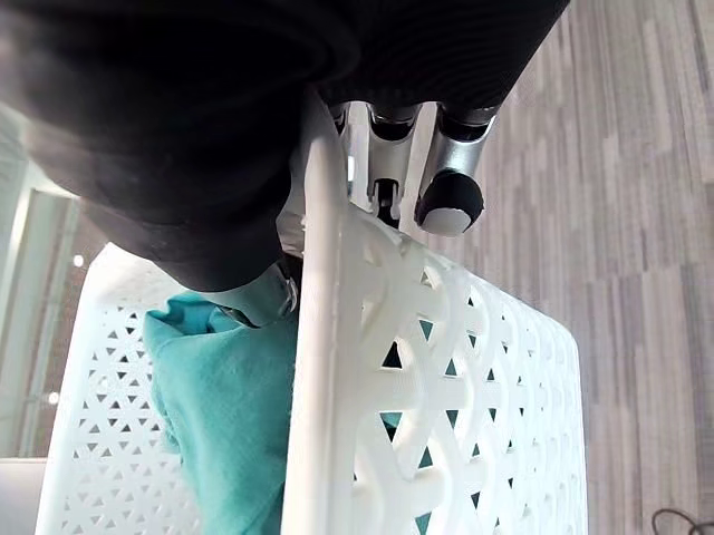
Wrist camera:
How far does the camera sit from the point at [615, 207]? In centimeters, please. About 82.6 centimeters
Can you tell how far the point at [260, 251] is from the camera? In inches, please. About 3.0 inches
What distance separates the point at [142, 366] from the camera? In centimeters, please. About 21.4 centimeters
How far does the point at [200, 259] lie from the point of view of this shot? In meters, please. About 0.070 meters
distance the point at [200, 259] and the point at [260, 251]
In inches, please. About 0.5 inches
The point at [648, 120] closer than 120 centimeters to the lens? Yes
